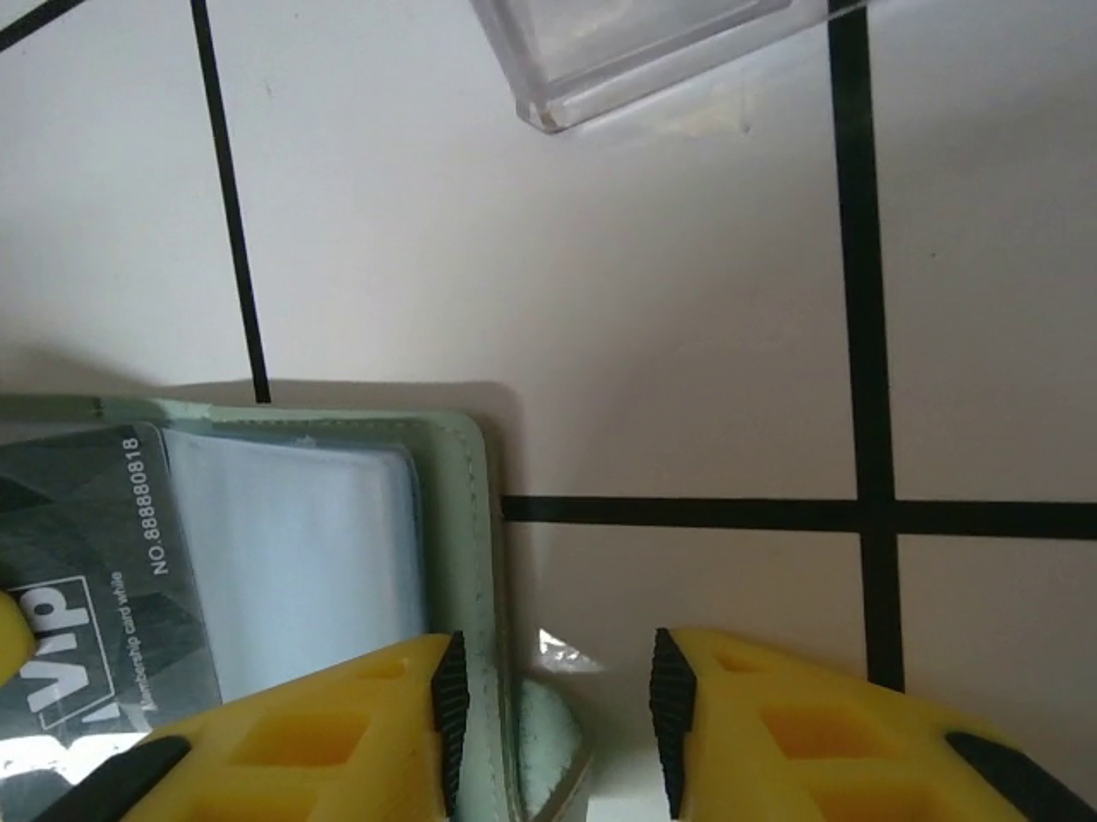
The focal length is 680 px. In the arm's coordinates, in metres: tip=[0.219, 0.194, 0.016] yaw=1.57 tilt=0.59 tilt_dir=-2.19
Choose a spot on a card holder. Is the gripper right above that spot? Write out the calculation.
Card holder: pixel (527, 752)
Spot straight below the gripper: (583, 648)
Error right in the image ≈ -0.011 m
Error up in the image ≈ -0.020 m
Image right, in the arm's axes = (cos(yaw), sin(yaw)) = (cos(1.57), sin(1.57)) = (0.001, 1.000)
Image up, in the arm's axes = (-sin(yaw), cos(yaw)) = (-1.000, 0.001)
Move = error right * image right + error up * image up = -0.011 * (0.001, 1.000) + (-0.020) * (-1.000, 0.001) = (0.020, -0.011) m
New position = tip + move = (0.219, 0.194) + (0.020, -0.011) = (0.239, 0.183) m
Length of the move = sqrt(0.020^2 + (-0.011)^2) = 0.023 m
Lined up (within 0.02 m)? 0.023 >= 0.02, so no
